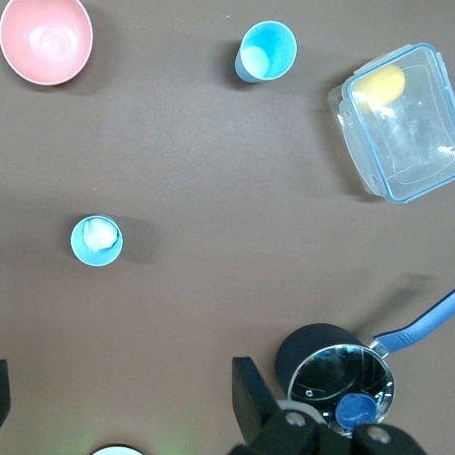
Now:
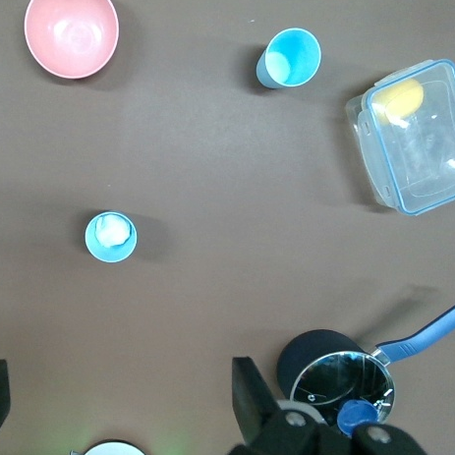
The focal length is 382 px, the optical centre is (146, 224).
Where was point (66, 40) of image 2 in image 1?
[42, 47]
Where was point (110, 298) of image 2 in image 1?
[102, 302]
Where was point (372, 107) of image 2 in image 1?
[353, 96]
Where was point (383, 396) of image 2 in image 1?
[384, 387]
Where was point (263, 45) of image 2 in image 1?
[239, 40]
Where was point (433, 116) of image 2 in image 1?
[416, 101]
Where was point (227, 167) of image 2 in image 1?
[212, 165]
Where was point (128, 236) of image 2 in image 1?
[115, 239]
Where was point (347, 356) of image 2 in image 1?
[343, 349]
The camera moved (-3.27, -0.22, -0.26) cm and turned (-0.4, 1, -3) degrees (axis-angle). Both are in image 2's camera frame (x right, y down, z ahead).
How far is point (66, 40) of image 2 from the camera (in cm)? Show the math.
Same point in image 1: (42, 47)
Lens distortion: small
Corrected for the turn = (42, 47) rotated by (0.4, -1, 3) degrees = (44, 37)
Parallax in x = 44 - 66 = -22 px
Pixels from centre = 44 - 146 = -102 px
Depth = (focal length * move right - pixels from centre * move ahead) / parallax = (382 * (-3.27) - (-102) * (-0.26)) / (-22) = (-1249.14 - 26.52) / (-22) = -1275.66 / (-22) = 58.0 cm
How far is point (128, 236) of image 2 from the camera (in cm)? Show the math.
Same point in image 1: (115, 239)
Lens distortion: small
Corrected for the turn = (115, 239) rotated by (0.4, -1, 3) degrees = (108, 235)
Parallax in x = 108 - 128 = -20 px
Pixels from centre = 108 - 146 = -38 px
Depth = (focal length * move right - pixels from centre * move ahead) / parallax = (382 * (-3.27) - (-38) * (-0.26)) / (-20) = (-1249.14 - 9.88) / (-20) = -1259.02 / (-20) = 63.0 cm
